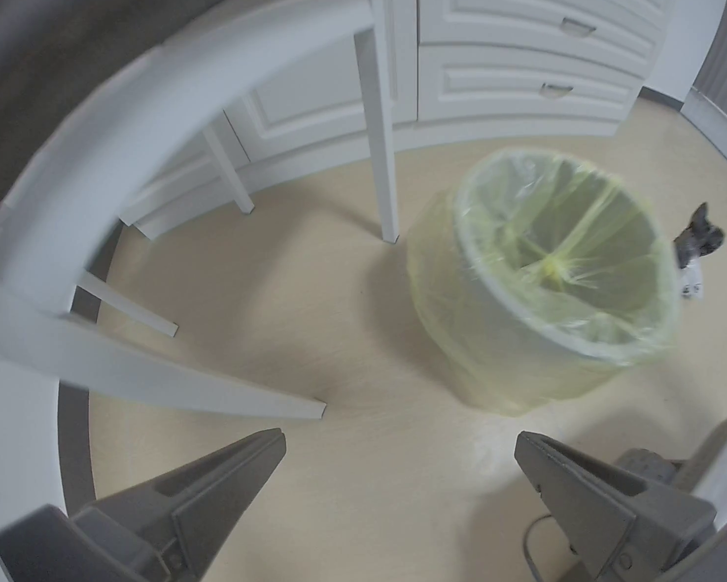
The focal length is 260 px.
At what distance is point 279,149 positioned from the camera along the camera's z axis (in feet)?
1.777

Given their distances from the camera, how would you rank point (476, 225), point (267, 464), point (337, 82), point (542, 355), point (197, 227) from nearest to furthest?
1. point (267, 464)
2. point (542, 355)
3. point (476, 225)
4. point (337, 82)
5. point (197, 227)

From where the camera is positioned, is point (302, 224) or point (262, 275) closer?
point (262, 275)

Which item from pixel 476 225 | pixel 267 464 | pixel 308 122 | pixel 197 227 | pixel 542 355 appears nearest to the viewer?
pixel 267 464

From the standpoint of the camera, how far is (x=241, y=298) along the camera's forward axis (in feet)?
1.594

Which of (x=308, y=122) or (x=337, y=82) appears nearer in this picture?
(x=337, y=82)

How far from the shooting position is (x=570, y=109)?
514 millimetres

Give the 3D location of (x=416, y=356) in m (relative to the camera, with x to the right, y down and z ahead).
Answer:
(0.080, 0.100, 0.378)

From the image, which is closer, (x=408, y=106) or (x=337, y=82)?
(x=337, y=82)

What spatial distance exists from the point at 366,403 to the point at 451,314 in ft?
0.705

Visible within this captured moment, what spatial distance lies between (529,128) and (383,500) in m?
0.948

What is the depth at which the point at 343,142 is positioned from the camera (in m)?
0.573

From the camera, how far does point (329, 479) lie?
0.314 metres

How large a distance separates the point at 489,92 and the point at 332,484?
0.856m

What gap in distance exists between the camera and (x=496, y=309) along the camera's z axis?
162mm

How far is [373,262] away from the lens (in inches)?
18.49

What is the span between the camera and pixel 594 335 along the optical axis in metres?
0.133

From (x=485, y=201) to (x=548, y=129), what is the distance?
0.719m

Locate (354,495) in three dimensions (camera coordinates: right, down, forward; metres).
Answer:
(-0.021, 0.288, 0.297)

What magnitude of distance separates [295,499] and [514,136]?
98.4 cm

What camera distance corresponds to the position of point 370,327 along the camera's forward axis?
16.23 inches

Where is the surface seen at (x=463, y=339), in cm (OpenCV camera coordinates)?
(9.1, 4.4, 22.0)

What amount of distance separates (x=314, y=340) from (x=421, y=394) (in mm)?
192
